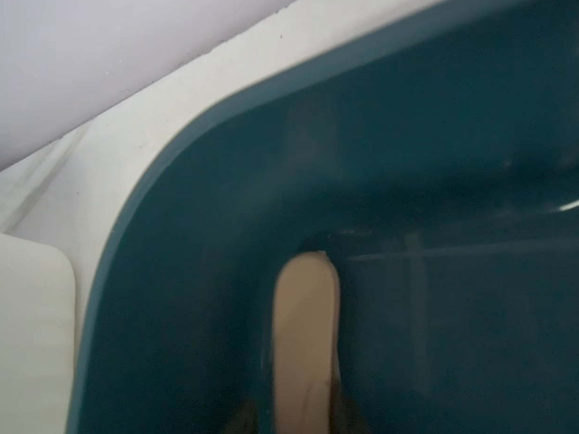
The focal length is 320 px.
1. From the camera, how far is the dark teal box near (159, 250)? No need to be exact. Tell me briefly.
9 cm.
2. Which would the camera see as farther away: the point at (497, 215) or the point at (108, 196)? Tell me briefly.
Looks like the point at (108, 196).
